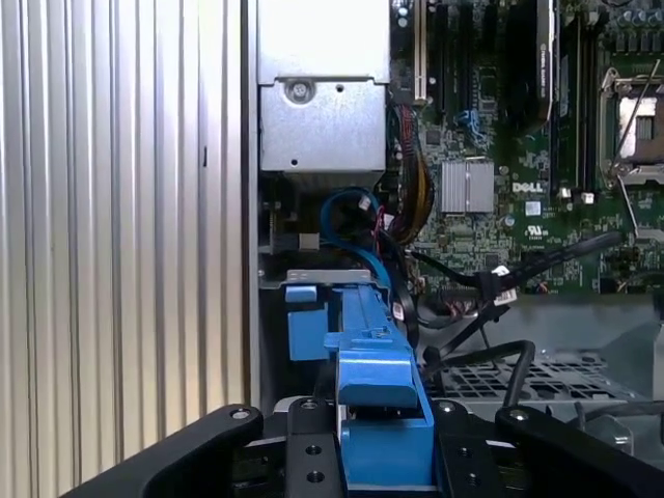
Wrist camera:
1. Along the viewing direction, how far away is pixel (348,64)?
I'd estimate 7.9 inches.
2. Not the pixel distance, the real one: how far is pixel (350,98) from pixel (271,321)?
~4.9 inches
3. Please estimate how far pixel (606,331) lies from pixel (334,123).
Best guess: 12.8 inches.
4. Range to pixel (271,321)?
About 8.9 inches.
5. Between pixel (184,24) and pixel (339,25), how far is it?
About 9.3 inches apart.
